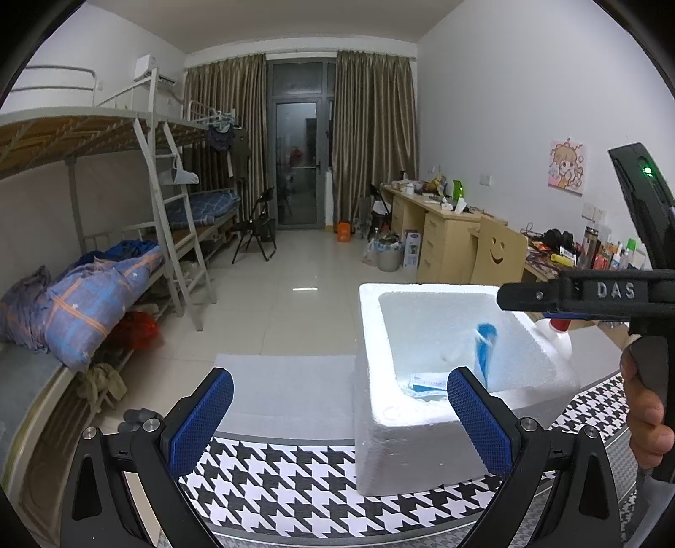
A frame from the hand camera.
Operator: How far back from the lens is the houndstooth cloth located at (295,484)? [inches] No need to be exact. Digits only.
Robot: 9
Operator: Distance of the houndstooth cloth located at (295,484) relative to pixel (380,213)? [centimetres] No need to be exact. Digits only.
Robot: 295
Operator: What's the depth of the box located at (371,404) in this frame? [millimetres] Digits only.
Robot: 143
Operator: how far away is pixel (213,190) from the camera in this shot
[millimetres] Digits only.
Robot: 3018
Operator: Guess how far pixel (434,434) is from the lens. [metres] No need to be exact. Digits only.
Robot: 0.13
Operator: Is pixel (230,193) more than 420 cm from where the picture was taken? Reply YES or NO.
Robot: NO.
